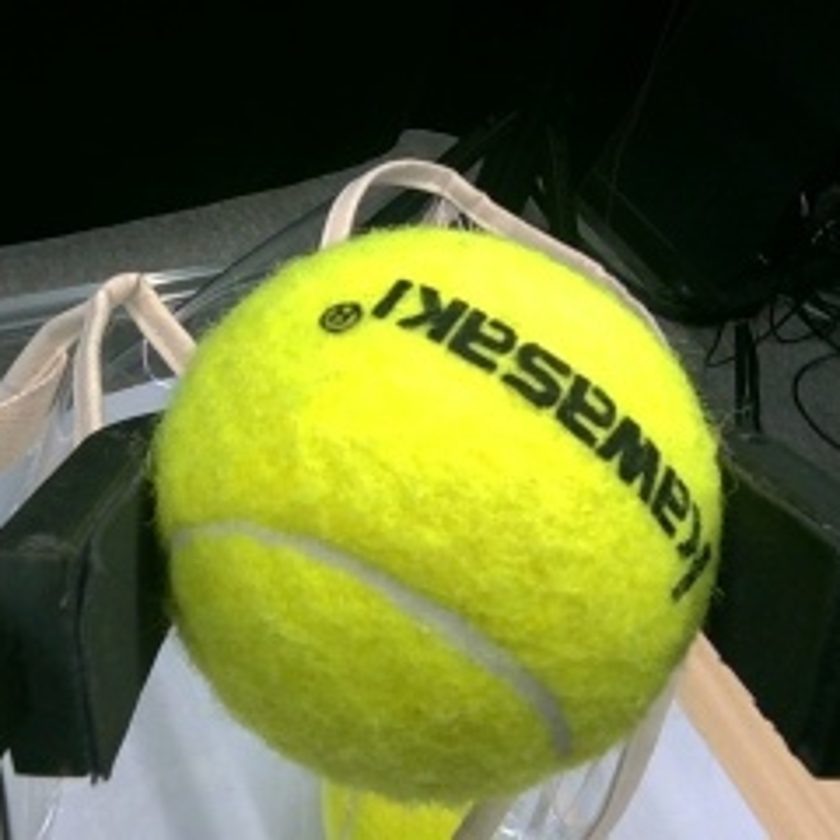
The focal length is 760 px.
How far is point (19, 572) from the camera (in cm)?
6.8
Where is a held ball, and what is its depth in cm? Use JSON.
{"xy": [435, 509], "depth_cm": 6.9}
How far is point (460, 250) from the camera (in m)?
0.083
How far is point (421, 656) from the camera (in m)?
0.072
